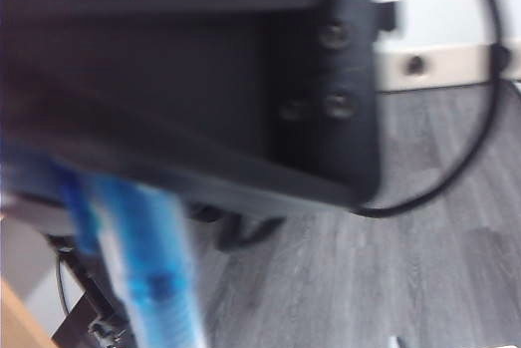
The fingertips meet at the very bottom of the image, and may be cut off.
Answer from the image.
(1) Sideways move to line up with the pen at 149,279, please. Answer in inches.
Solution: Best guess: 0.7 in to the left.
